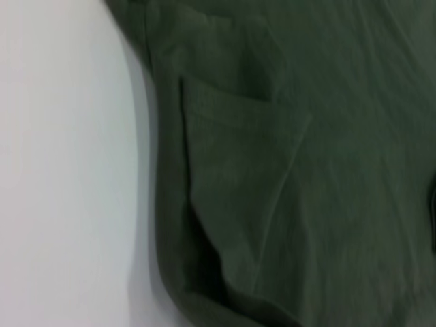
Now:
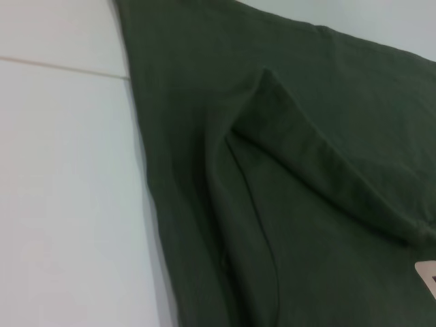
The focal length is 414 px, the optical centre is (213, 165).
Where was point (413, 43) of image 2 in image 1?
out of view
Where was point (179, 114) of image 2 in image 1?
out of view
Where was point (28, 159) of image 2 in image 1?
out of view
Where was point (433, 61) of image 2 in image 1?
out of view
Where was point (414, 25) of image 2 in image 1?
out of view
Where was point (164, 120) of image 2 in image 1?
out of view
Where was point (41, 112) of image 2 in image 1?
out of view
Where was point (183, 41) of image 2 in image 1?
out of view
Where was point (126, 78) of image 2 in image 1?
out of view
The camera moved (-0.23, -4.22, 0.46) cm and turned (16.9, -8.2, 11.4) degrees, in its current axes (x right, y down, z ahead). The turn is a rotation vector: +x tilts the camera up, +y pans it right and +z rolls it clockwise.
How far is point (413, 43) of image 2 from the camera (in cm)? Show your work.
Match in image 1: out of view, so can't triangulate
Estimated depth ≈ 57.9 cm
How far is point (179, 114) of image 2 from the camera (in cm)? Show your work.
Match in image 1: out of view, so can't triangulate
Estimated depth ≈ 28.8 cm
